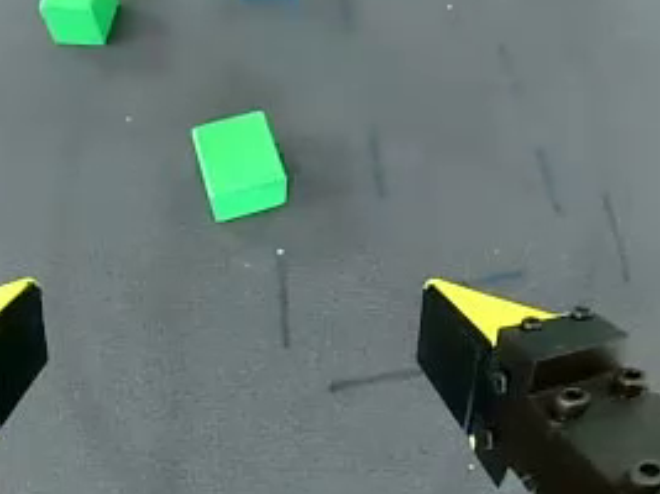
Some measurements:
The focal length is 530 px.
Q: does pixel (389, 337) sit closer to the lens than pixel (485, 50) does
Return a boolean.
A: True
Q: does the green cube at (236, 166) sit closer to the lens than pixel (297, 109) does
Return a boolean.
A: True
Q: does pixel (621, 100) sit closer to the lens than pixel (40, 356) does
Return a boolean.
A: False
